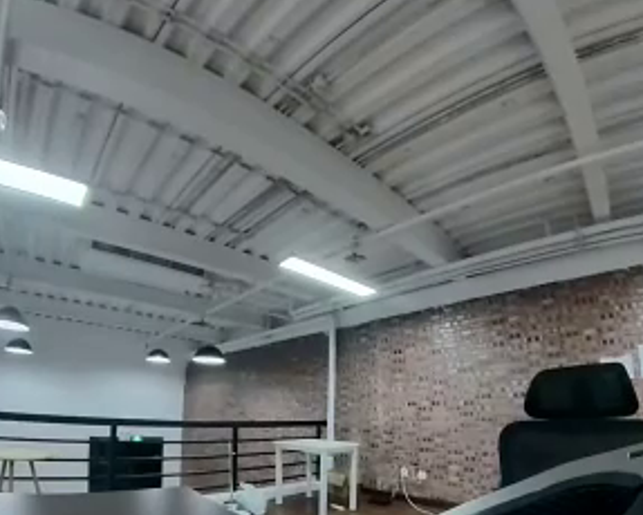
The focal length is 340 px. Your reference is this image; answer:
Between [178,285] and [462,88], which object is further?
[178,285]

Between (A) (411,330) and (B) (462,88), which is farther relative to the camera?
(A) (411,330)

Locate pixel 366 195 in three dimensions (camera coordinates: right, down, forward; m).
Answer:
(0.356, -0.498, 2.786)

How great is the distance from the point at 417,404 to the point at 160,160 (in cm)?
378.5

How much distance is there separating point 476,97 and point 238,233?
2671 mm

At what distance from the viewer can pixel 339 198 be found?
8.684ft

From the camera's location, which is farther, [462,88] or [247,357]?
[247,357]

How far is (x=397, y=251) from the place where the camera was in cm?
416.0

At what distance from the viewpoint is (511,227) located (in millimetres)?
3585

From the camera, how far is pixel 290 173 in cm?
237.2

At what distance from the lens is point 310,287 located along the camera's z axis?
4773mm

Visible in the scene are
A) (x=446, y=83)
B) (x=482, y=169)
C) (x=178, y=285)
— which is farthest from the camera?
(x=178, y=285)

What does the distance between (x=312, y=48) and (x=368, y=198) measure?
122.3cm

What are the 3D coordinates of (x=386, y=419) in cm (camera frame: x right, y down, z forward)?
(88.2, 206.1, 398.7)

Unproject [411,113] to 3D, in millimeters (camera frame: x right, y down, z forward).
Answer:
(614, -1014, 2361)

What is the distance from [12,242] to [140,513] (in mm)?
4512

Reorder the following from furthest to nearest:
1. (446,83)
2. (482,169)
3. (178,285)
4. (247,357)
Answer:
(247,357)
(178,285)
(482,169)
(446,83)

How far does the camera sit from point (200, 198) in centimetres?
319.0

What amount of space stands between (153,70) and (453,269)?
3.33 metres

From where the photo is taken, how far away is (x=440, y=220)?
11.796 ft

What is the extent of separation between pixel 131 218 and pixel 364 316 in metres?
3.28

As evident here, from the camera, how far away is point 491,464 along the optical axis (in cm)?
292.7

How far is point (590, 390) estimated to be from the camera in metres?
0.84
